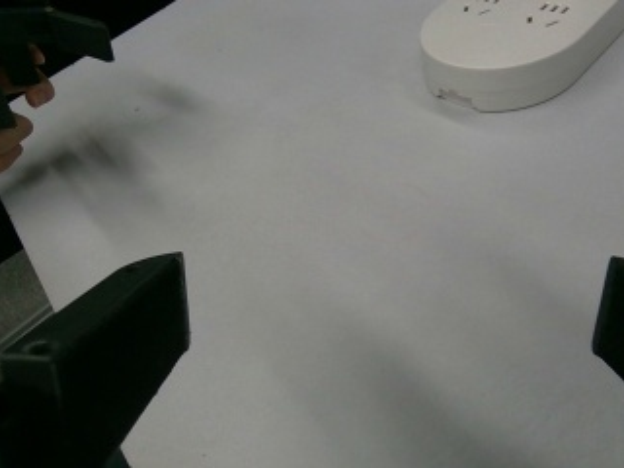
- point <396, 137> observed depth: 25.8 cm.
- sensor-to-point <28, 199> distance: 36.1 cm.
- point <330, 392> camera range: 18.0 cm.
- point <478, 268> depth: 18.9 cm.
- deeper of point <82, 410> and point <22, 34>: Point <22, 34>.
- point-to-point distance point <396, 137>–point <330, 392>: 15.6 cm.
